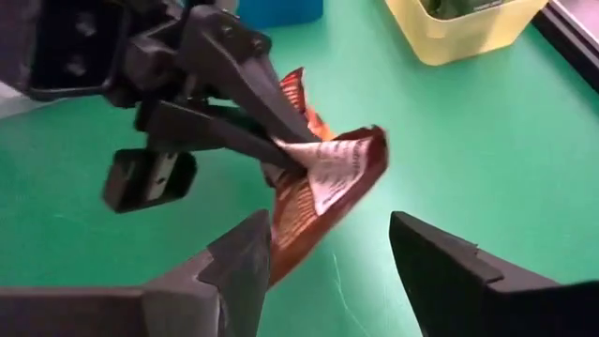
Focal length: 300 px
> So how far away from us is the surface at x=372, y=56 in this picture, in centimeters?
35.9 cm
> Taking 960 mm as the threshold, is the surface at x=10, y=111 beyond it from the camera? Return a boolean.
false
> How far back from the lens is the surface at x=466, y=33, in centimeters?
29.9 cm
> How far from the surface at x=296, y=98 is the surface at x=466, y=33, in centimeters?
23.8 cm
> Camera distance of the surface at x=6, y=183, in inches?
14.7 in
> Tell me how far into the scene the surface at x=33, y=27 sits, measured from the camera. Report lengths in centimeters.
11.6 cm
